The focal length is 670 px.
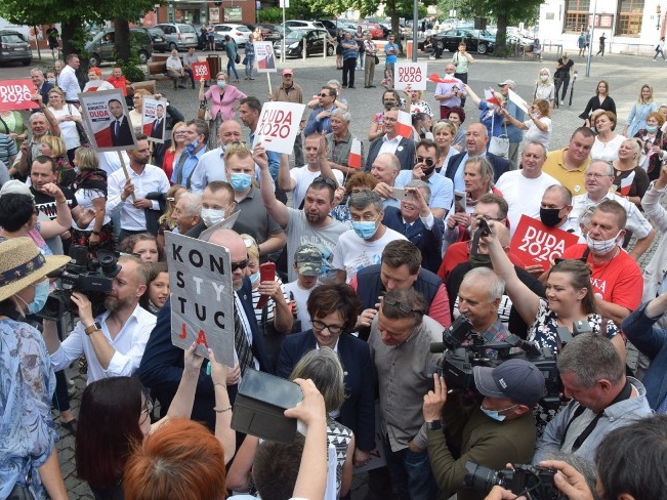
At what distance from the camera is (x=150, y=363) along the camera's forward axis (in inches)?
141

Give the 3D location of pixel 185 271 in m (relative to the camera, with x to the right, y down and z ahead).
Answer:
(-0.68, 0.10, 3.09)

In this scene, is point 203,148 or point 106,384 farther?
point 203,148

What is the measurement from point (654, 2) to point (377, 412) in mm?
49046

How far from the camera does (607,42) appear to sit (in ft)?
153

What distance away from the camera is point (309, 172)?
693cm

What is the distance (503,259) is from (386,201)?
2.20 metres

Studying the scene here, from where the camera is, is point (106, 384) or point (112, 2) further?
point (112, 2)

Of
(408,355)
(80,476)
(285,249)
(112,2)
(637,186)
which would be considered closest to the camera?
(80,476)

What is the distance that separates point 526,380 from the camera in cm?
291

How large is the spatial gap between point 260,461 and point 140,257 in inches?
106

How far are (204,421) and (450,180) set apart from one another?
3.93 meters

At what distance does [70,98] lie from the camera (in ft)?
50.4

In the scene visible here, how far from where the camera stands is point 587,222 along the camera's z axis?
15.5 feet

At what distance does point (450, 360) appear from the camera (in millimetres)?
3176

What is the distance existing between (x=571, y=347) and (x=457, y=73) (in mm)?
18799

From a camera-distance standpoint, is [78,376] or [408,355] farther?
[78,376]

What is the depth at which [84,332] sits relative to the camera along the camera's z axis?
4131 mm

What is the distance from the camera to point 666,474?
207cm

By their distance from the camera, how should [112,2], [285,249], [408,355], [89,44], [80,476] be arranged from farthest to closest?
1. [89,44]
2. [112,2]
3. [285,249]
4. [408,355]
5. [80,476]

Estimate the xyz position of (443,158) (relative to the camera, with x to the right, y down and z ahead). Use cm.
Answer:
(133, -111, 801)

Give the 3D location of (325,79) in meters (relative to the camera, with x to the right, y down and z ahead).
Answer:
(-0.33, -6.90, 26.90)

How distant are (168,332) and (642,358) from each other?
3.41 metres
